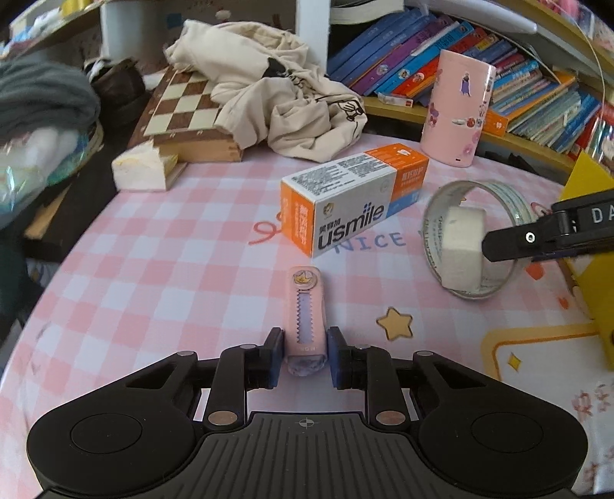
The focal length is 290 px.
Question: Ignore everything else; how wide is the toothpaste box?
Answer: Best guess: 6.3 centimetres.

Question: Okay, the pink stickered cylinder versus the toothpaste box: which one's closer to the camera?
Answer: Should be the toothpaste box.

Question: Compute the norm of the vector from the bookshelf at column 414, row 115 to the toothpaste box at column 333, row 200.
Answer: 32.8 centimetres or so.

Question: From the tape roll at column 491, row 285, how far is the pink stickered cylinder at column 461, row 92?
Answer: About 27.2 centimetres.

